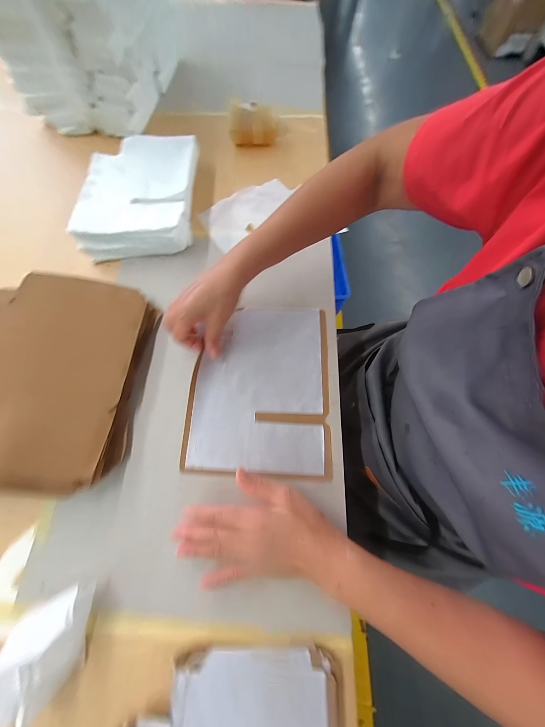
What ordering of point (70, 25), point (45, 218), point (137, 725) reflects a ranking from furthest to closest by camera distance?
point (45, 218) → point (70, 25) → point (137, 725)

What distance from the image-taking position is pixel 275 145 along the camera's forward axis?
20.48 inches

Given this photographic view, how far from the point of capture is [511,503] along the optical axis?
17.9 cm

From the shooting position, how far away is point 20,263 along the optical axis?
1.820 ft

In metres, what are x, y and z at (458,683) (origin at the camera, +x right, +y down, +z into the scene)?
(0.153, 0.263, 0.199)

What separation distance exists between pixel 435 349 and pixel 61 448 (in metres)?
0.412

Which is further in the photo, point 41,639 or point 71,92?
point 71,92

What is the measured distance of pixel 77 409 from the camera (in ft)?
0.943

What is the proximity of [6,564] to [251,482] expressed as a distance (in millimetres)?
299

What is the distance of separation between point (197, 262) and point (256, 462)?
0.338 m

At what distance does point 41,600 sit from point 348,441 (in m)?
0.416

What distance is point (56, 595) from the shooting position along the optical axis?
256 millimetres

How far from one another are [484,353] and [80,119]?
82.2 centimetres

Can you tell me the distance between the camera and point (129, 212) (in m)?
0.411

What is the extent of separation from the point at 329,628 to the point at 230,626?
105 millimetres

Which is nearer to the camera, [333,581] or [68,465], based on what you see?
[333,581]

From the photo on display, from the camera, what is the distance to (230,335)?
372 mm

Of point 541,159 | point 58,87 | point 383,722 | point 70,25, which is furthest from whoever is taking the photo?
point 383,722

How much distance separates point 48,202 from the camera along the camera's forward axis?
1.793 ft

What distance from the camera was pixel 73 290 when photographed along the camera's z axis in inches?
12.94

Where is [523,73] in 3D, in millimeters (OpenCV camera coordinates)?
(191, -221, 185)

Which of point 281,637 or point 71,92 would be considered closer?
point 281,637

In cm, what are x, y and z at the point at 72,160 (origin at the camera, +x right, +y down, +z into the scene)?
(-43.9, -44.5, 53.2)
